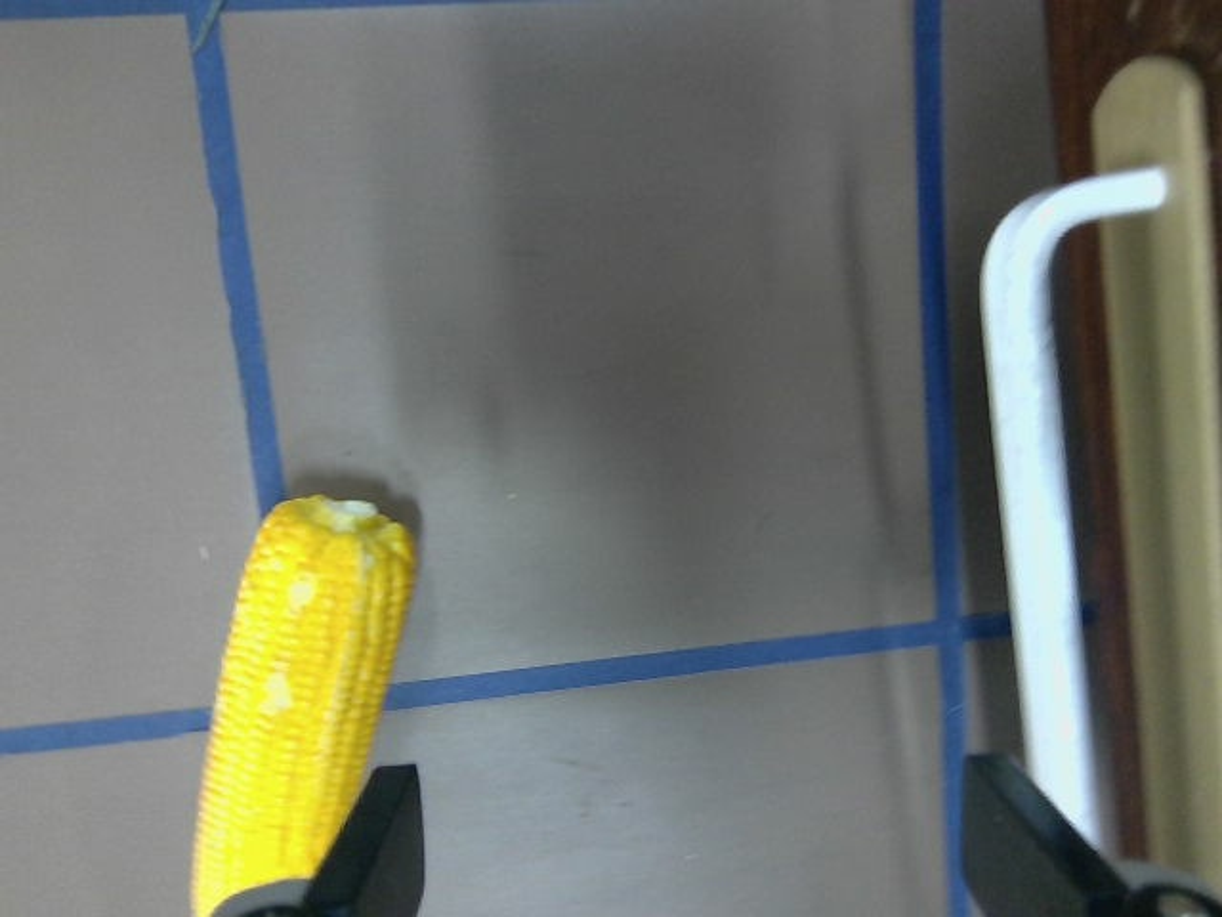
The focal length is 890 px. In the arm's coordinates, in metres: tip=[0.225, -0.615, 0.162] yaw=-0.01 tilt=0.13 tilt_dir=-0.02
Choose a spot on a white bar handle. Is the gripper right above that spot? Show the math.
White bar handle: at (1016, 306)
Spot straight below the gripper: (596, 567)
Gap right in the picture ≈ 0.068 m
Gap up in the picture ≈ 0.084 m
Picture right, in the arm's axes = (cos(yaw), sin(yaw)) = (cos(-0.01), sin(-0.01)) = (1.000, -0.010)
Picture up, in the arm's axes = (-sin(yaw), cos(yaw)) = (0.010, 1.000)
Move = gap right * picture right + gap up * picture up = 0.068 * (1.000, -0.010) + 0.084 * (0.010, 1.000) = (0.069, 0.083) m
Target = tip + move = (0.225, -0.615) + (0.069, 0.083) = (0.294, -0.532) m
Length of the move = sqrt(0.069^2 + 0.083^2) = 0.108 m
Lined up (within 0.02 m)? 0.108 >= 0.02, so no
